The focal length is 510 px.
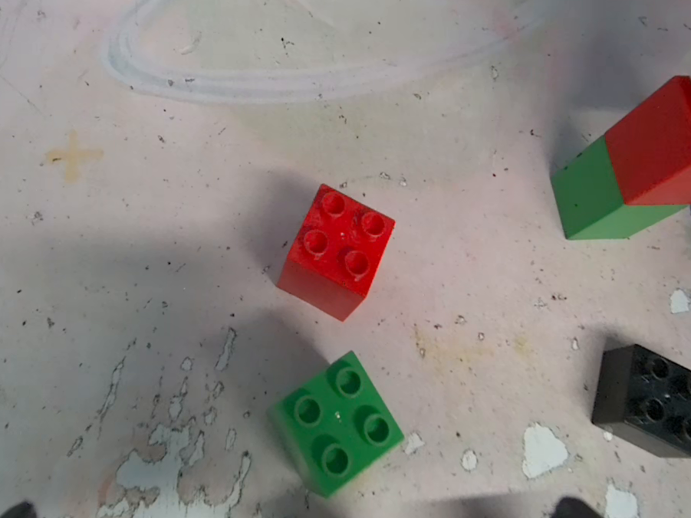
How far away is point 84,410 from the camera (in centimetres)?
19.4

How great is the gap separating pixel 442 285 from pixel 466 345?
2.6 centimetres

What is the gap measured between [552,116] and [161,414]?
9.20 inches

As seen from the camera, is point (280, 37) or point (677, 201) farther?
point (280, 37)

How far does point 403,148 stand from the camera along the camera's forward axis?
255 millimetres

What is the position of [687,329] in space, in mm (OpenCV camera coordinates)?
(156, 29, 259)

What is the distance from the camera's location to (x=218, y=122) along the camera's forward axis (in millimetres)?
238

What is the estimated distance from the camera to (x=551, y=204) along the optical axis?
0.864 feet

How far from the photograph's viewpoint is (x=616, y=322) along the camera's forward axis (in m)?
0.252

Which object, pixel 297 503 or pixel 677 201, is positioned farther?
pixel 677 201

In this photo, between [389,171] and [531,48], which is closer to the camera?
[389,171]

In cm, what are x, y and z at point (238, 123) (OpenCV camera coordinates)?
(-5.3, -6.1, 24.0)

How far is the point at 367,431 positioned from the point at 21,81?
0.211m

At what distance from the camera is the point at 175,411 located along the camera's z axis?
201mm

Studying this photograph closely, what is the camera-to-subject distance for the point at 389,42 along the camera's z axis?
0.272m

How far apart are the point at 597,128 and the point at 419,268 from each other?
0.128 metres

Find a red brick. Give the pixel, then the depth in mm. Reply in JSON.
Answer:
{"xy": [682, 145], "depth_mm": 195}

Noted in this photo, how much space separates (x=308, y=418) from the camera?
17.2 centimetres
